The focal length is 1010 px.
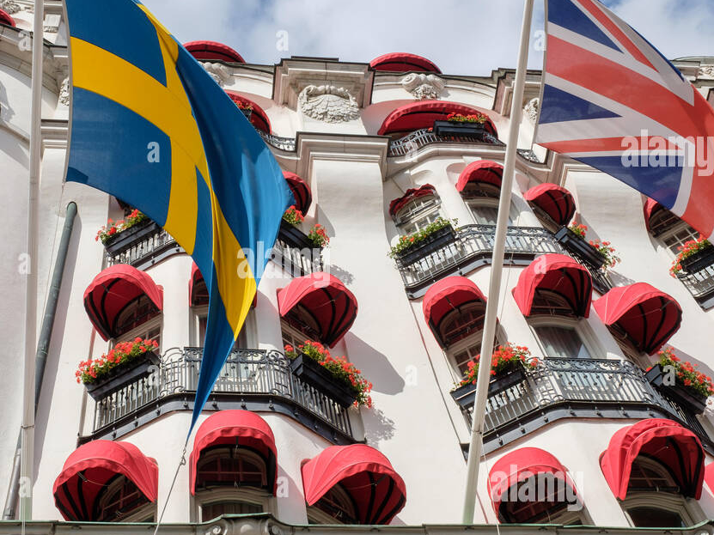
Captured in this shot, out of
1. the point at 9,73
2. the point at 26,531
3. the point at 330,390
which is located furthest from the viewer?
the point at 9,73

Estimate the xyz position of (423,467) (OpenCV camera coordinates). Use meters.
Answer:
(1.18, 3.60, 18.15)

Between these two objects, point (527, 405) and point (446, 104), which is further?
point (446, 104)

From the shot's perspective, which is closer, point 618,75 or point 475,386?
point 618,75

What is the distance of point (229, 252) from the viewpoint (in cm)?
1359

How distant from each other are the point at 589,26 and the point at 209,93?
5860mm

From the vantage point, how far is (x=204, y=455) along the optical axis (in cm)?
1606

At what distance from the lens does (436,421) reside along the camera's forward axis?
1941 cm

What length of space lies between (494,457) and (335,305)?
173 inches

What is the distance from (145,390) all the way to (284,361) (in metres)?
2.64

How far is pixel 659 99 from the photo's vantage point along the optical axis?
16.0 meters

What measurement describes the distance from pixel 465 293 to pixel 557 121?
6750mm

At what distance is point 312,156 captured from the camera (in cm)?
2707

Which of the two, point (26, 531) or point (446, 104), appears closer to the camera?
point (26, 531)

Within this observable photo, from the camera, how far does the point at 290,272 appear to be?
22058 millimetres

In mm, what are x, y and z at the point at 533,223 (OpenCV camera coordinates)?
(4257, -1049, 24838)

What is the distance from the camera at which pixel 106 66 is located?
13.7 meters

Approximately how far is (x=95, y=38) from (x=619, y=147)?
7739mm

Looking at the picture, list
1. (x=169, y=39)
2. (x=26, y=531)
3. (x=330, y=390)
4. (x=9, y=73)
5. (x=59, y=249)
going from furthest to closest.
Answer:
(x=9, y=73), (x=59, y=249), (x=330, y=390), (x=169, y=39), (x=26, y=531)

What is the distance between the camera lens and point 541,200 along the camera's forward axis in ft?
85.3

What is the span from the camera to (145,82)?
1398 cm

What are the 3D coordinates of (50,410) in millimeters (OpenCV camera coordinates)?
(-5690, 2645, 18331)

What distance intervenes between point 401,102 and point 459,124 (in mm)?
3854
